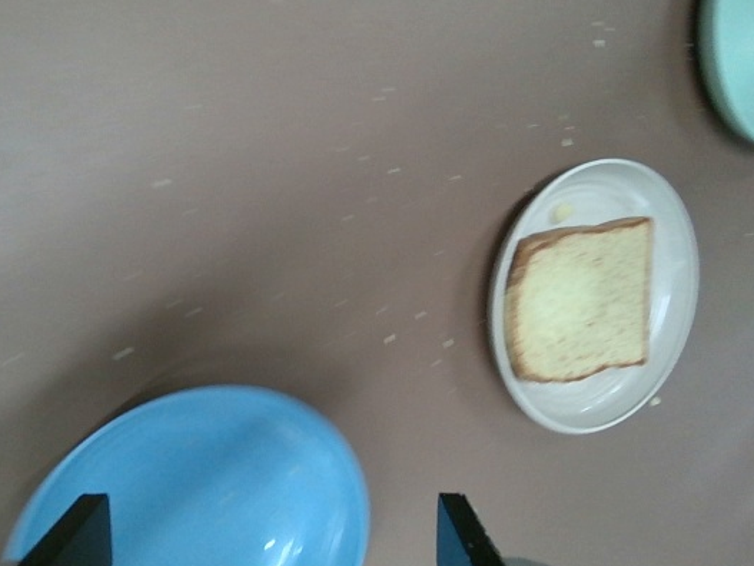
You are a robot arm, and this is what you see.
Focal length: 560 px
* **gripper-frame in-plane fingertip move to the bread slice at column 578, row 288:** 20.2 cm to the right, then 4.7 cm up
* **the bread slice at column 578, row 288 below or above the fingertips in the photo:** above
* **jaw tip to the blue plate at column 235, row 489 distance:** 17.8 cm
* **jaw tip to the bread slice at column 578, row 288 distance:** 31.6 cm
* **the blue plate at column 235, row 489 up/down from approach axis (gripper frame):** 6.8 cm down
